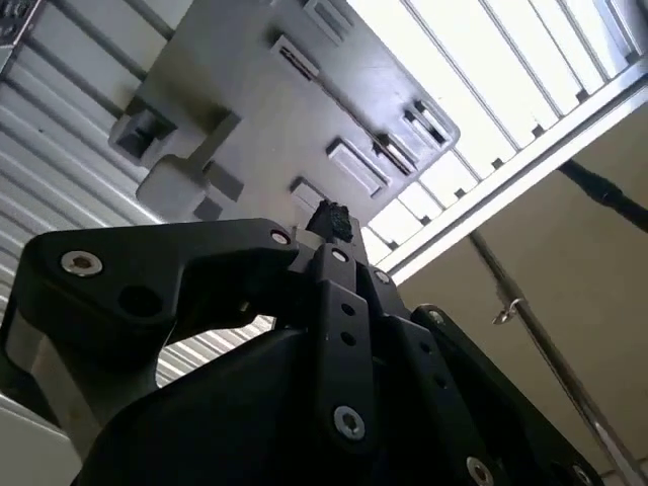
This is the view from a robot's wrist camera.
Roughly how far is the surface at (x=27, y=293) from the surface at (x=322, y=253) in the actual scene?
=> approx. 0.069 m
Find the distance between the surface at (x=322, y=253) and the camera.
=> approx. 0.115 m
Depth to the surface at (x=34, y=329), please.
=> approx. 0.068 m
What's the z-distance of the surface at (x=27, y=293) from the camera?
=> approx. 0.066 m
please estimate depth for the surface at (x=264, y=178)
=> approx. 0.348 m
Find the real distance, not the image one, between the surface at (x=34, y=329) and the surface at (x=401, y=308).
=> approx. 0.084 m
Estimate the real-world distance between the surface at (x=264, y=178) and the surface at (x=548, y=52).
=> approx. 0.244 m
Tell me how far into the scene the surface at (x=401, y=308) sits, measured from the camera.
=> approx. 0.112 m
